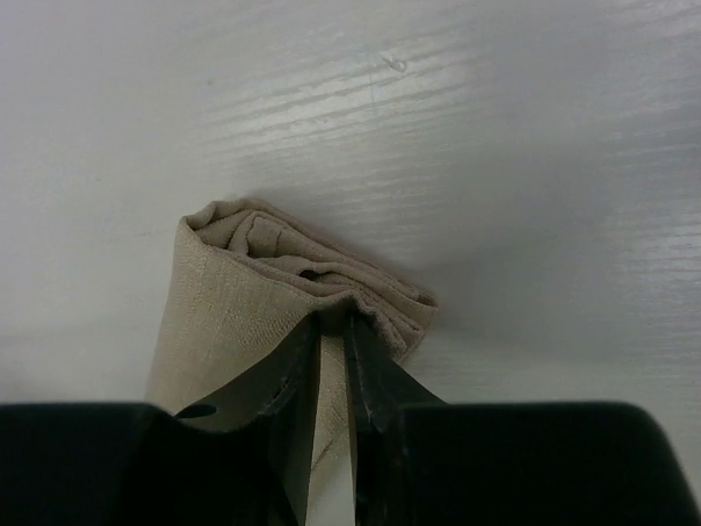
1. Can you tell me whether the surface at (371, 137) or the surface at (106, 149) is closer to the camera?
the surface at (371, 137)
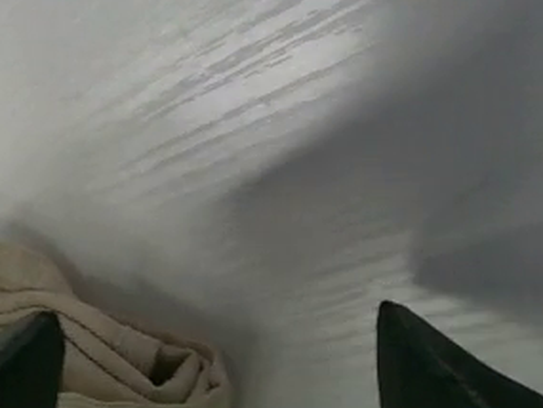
2. Can you tell me whether the surface at (193, 292) or the surface at (12, 399) is closer to the camera?
the surface at (12, 399)
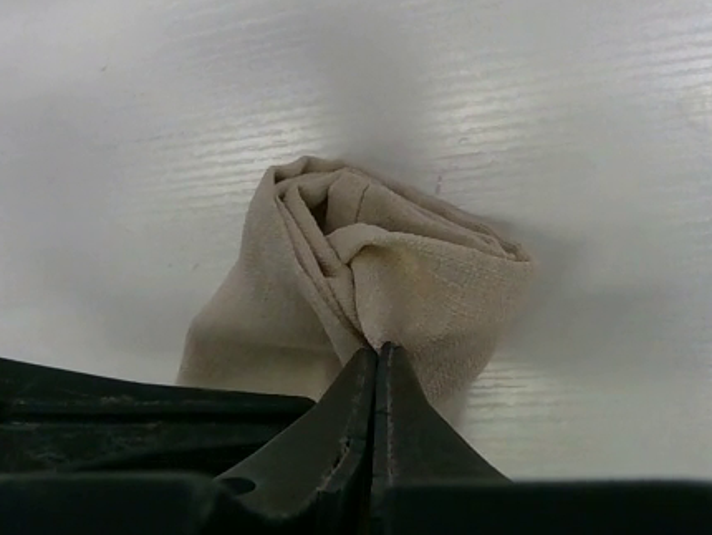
3. Can you tell me whether the surface at (673, 176) or the surface at (226, 380) is closer to the camera?
the surface at (673, 176)
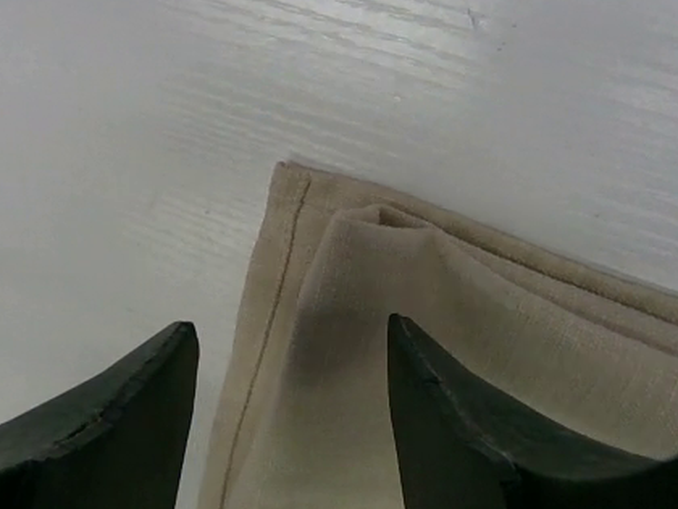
4. Can you tell me whether the surface at (105, 65) or the surface at (627, 121) is closer to the camera?
the surface at (627, 121)
